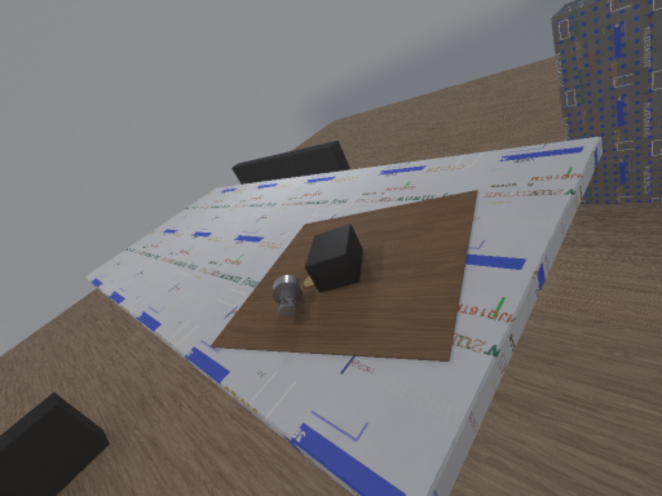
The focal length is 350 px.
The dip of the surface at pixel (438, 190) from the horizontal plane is 1 degree.
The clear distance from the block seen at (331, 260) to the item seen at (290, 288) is 17 mm.
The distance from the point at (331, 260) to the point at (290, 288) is 68 mm.
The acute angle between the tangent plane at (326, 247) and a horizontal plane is 0 degrees.
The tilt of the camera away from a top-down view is 63 degrees.
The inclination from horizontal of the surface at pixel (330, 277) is 90 degrees.
